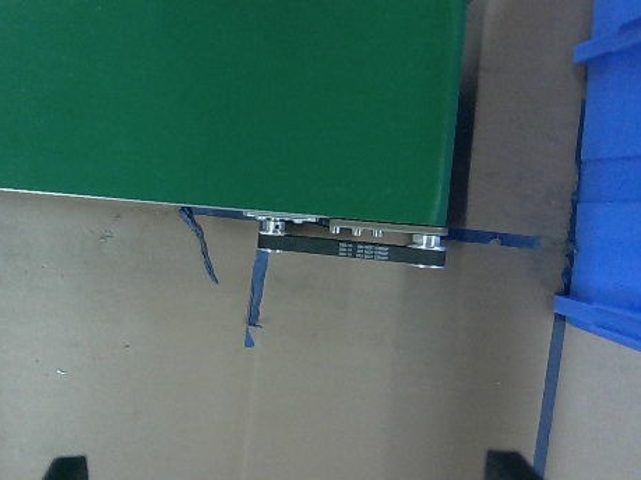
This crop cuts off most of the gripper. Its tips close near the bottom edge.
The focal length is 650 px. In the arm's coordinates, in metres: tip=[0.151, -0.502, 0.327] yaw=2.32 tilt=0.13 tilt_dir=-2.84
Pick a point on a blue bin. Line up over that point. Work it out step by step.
Blue bin: at (624, 289)
Where the gripper would land: (228, 314)
Gap right in the picture ≈ 0.261 m
Gap up in the picture ≈ 0.018 m
Picture right, in the arm's axes = (cos(yaw), sin(yaw)) = (cos(2.32), sin(2.32)) = (-0.681, 0.732)
Picture up, in the arm's axes = (-sin(yaw), cos(yaw)) = (-0.732, -0.681)
Move = gap right × picture right + gap up × picture up = 0.261 × (-0.681, 0.732) + 0.018 × (-0.732, -0.681) = (-0.191, 0.179) m
New position = tip + move = (0.151, -0.502) + (-0.191, 0.179) = (-0.040, -0.323) m
Length of the move = √((-0.191)² + 0.179²) = 0.262 m
Lined up before moving (within 0.02 m)? 0.262 ≥ 0.02, so no
